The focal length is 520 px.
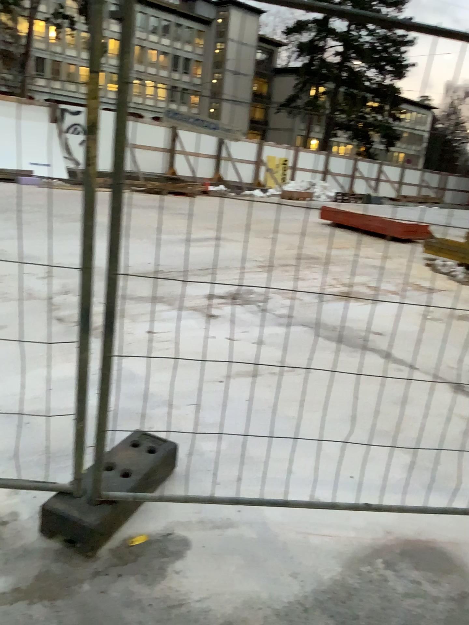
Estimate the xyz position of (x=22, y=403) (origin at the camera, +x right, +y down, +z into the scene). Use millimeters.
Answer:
(-1166, 536, 2857)

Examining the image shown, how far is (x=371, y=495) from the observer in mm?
2494

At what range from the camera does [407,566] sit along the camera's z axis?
209cm

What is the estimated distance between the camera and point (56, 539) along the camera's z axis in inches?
76.9

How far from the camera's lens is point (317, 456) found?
2645 mm

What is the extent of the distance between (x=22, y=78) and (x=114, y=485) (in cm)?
157

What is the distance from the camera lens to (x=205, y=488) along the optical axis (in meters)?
2.44

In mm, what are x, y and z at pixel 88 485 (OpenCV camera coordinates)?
(-576, 713, 2049)

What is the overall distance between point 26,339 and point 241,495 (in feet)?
6.63

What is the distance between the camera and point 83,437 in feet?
7.11

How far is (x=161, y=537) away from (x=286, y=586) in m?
0.52

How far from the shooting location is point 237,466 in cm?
259

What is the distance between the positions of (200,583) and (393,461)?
1.25m

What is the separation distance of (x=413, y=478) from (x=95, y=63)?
2.30 meters

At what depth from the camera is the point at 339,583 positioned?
1.96 m

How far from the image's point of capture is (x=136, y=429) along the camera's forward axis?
8.35 feet

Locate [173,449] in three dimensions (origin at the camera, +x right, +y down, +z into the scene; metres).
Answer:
(-0.29, 0.70, 2.52)
